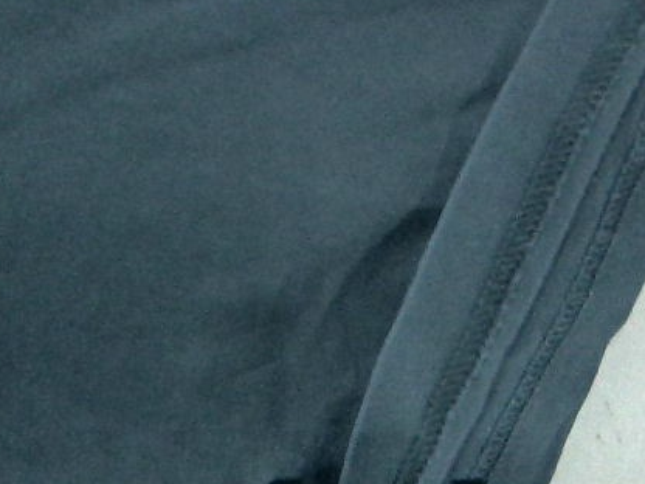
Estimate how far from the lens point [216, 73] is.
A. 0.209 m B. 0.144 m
A. 0.209 m
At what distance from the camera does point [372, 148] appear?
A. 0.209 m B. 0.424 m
A. 0.209 m
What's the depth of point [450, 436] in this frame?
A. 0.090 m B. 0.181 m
B. 0.181 m
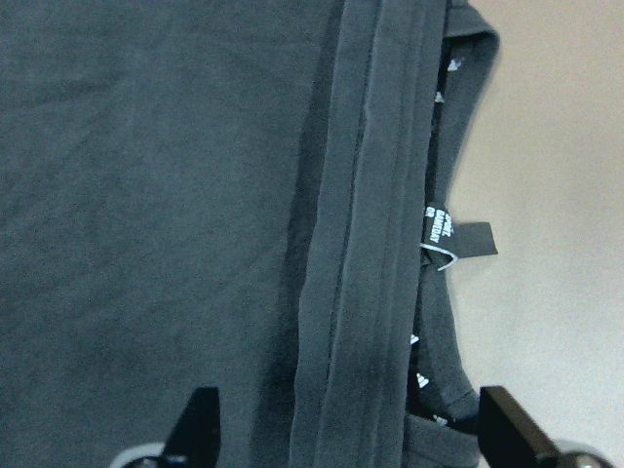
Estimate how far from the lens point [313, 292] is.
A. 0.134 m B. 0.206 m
B. 0.206 m
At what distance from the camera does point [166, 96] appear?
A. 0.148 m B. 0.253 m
B. 0.253 m
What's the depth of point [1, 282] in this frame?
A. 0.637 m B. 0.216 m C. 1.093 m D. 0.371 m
B. 0.216 m
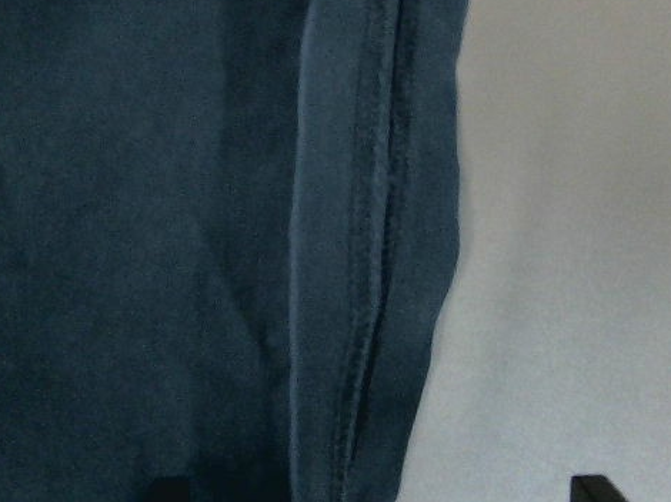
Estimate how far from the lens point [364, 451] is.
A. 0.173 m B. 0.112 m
A. 0.173 m
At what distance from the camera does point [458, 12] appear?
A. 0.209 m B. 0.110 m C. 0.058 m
A. 0.209 m
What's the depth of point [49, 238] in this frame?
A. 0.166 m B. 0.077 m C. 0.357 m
A. 0.166 m
